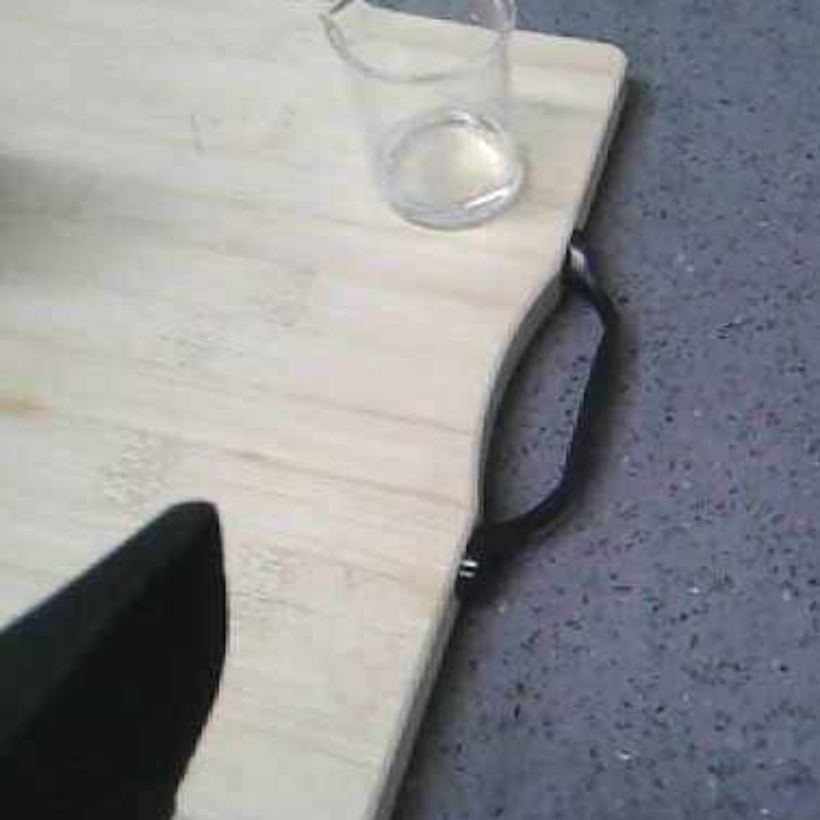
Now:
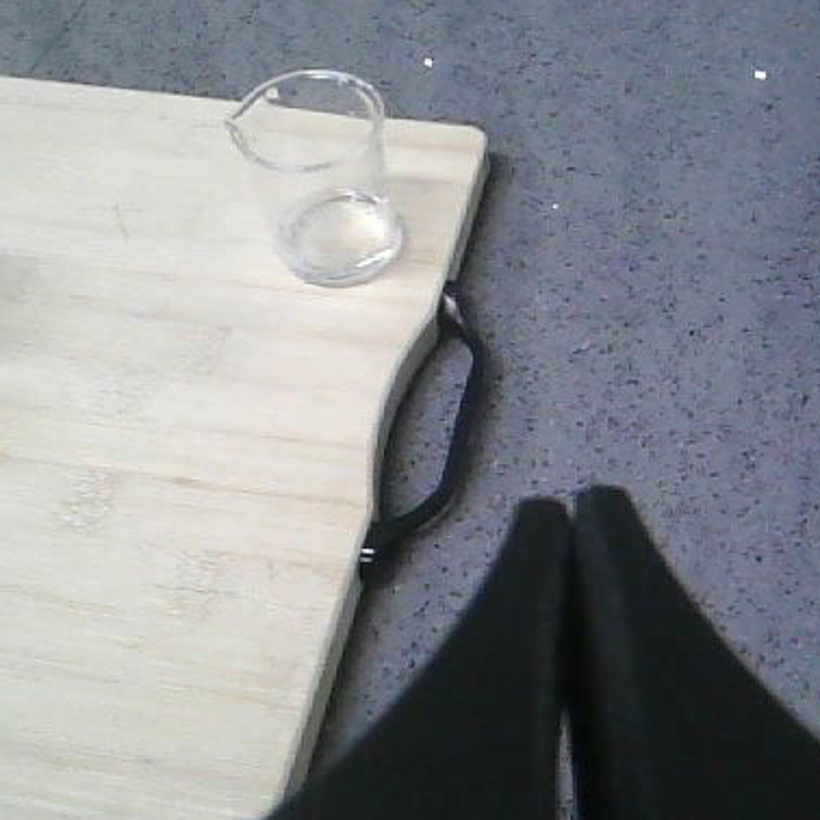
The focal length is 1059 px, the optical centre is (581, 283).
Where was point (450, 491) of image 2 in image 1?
[570, 491]
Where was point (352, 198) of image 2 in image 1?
[467, 123]
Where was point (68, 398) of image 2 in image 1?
[121, 342]
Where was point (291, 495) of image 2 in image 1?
[378, 485]
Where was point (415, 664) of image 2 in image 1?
[521, 712]
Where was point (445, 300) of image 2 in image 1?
[572, 253]
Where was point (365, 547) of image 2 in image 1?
[466, 558]
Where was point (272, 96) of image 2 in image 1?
out of view
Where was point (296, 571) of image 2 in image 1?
[379, 583]
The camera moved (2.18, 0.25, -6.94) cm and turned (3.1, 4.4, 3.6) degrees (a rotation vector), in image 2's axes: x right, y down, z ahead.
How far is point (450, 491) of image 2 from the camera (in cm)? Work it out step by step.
In image 1: (570, 491)
Lens distortion: small
Corrected for the turn = (570, 491) rotated by (-3.1, -4.4, -3.6) degrees = (503, 555)
Parallax in y = 555 − 491 = 64 px
Pixels from centre = 555 − 283 = 272 px
Depth = (focal length × move down − pixels from centre × move ahead) ÷ parallax = (1059 × 0.25 − 272 × (-6.94)) ÷ 64 = (264.75 − (-1887.68)) ÷ 64 = 2152.43 ÷ 64 = 33.6 cm
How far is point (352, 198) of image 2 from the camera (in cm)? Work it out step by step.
In image 1: (467, 123)
Lens distortion: small
Corrected for the turn = (467, 123) rotated by (-3.1, -4.4, -3.6) degrees = (377, 190)
Parallax in x = 377 − 352 = 25 px
Pixels from centre = 377 − 581 = -204 px
Depth = (focal length × move right − pixels from centre × move ahead) ÷ parallax = (1059 × 2.18 − (-204) × (-6.94)) ÷ 25 = (2308.62 − 1415.76) ÷ 25 = 892.86 ÷ 25 = 35.7 cm
